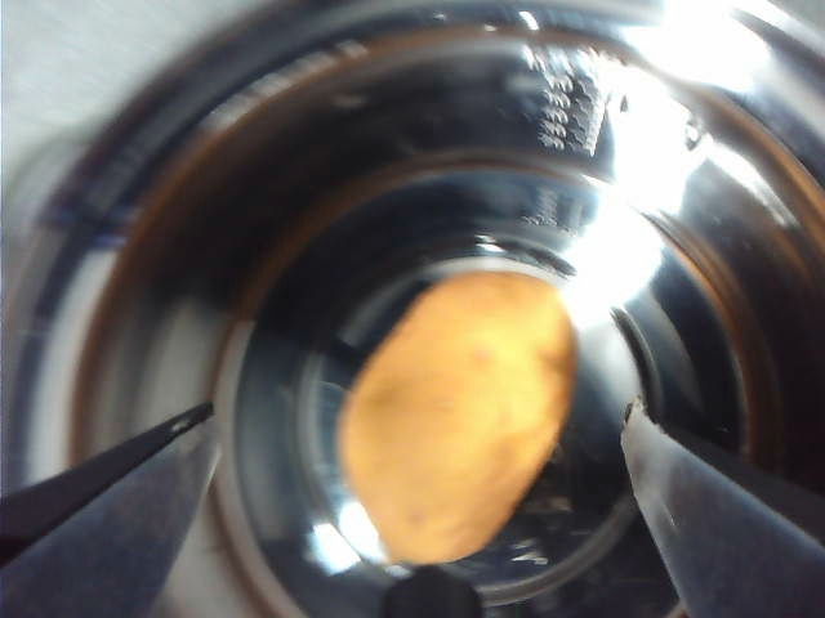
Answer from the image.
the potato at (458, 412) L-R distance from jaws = 0.9cm to the right.
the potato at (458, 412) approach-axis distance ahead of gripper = 1.7cm.
